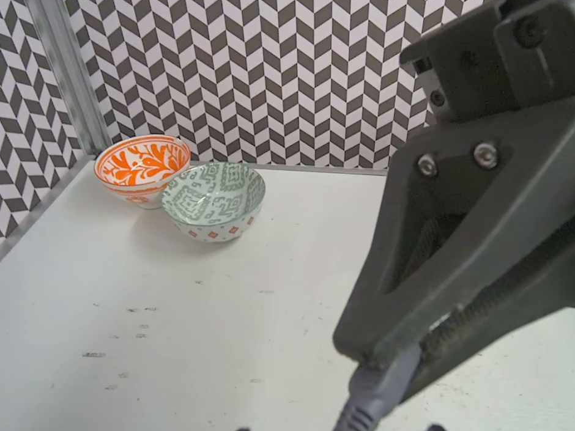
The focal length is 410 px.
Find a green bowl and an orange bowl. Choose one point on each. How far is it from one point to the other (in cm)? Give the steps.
Green bowl: at (212, 199), depth ≈ 52.1 cm
Orange bowl: at (134, 169), depth ≈ 54.6 cm
Difference across the image ≈ 11.7 cm
Depth difference = 54.6 − 52.1 = 2.5 cm
Straight-line distance = √(difference across the image² + depth difference²) = √(11.7² + 2.5²) = 12.0 cm
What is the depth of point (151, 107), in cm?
64.0
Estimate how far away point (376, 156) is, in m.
0.685
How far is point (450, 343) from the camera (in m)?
0.097
